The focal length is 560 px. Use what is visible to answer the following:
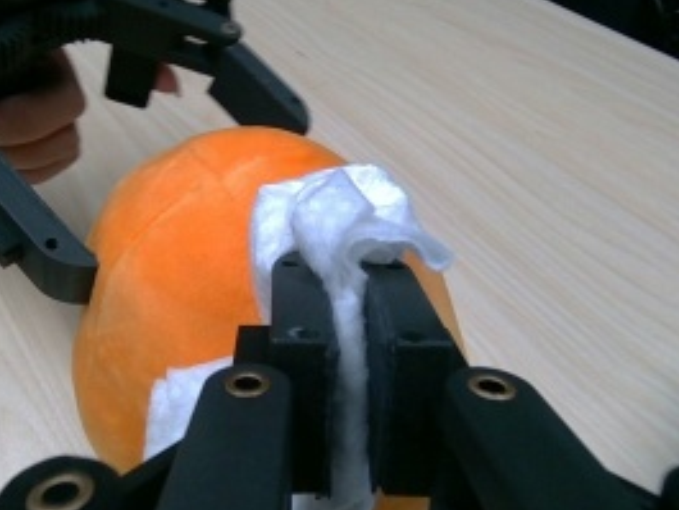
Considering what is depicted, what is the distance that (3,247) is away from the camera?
133 millimetres

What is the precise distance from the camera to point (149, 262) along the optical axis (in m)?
0.108

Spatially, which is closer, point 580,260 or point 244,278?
point 244,278

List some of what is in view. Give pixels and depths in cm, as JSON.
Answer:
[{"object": "toy", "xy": [175, 293], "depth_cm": 10.4}, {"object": "white wipe", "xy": [342, 234], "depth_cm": 9.0}]

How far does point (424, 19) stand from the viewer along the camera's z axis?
19.22 inches

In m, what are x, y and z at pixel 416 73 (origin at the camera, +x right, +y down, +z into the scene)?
(0.057, -0.136, 0.425)

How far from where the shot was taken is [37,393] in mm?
221

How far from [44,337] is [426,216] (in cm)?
20.6

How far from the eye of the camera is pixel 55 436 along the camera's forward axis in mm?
210

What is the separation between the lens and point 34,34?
171mm

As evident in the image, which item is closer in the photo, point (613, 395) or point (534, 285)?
point (613, 395)

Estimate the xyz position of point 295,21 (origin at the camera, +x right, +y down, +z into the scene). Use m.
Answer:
(-0.037, -0.197, 0.467)

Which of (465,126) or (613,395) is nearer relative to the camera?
(613,395)

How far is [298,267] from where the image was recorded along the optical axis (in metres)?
0.094

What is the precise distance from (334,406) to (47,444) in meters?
0.175

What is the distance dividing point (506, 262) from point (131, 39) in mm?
211

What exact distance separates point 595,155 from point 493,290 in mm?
148

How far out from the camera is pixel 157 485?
0.199ft
